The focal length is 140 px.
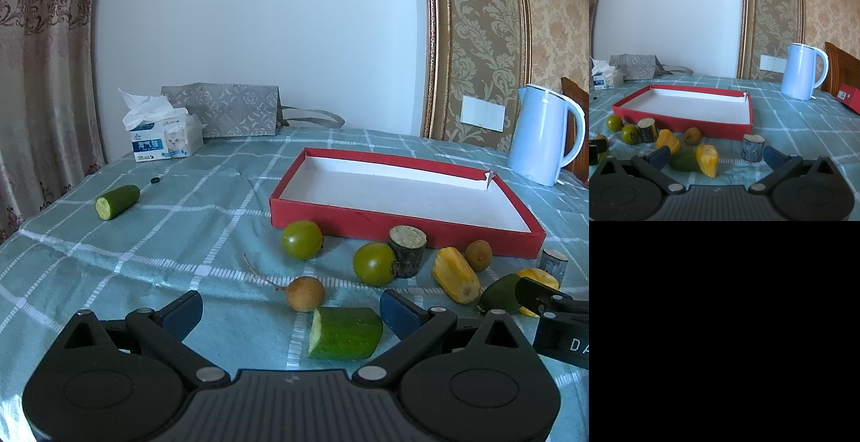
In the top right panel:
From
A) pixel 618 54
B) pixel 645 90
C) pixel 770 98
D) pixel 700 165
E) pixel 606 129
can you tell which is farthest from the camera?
pixel 618 54

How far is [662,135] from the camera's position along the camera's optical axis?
0.200m

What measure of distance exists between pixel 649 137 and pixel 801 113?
1.380 feet

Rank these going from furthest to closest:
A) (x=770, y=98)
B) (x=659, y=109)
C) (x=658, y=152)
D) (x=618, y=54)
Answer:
(x=618, y=54), (x=770, y=98), (x=659, y=109), (x=658, y=152)

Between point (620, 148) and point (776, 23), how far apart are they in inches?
36.05

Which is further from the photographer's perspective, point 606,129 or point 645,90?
point 645,90

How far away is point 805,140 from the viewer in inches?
10.61

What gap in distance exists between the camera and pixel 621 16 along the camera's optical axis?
2.226 ft

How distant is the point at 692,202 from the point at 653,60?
0.673m

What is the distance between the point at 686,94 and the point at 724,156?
0.267m

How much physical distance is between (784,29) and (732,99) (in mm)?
643

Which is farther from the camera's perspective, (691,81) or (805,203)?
(691,81)

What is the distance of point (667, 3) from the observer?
68.7 cm

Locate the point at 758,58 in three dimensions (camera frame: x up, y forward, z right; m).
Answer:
(0.305, 0.779, 0.202)

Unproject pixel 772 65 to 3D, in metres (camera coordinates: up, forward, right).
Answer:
(0.271, 0.794, 0.293)

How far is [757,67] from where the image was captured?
0.799 metres

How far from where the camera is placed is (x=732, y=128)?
241 mm

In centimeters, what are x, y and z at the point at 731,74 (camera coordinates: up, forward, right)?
(23.3, 89.8, 4.5)

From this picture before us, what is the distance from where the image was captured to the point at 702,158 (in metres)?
0.159

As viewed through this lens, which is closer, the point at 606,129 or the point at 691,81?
the point at 606,129

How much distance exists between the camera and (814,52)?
468mm

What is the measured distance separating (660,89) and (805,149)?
43.6 cm

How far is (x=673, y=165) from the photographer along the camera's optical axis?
0.559 feet
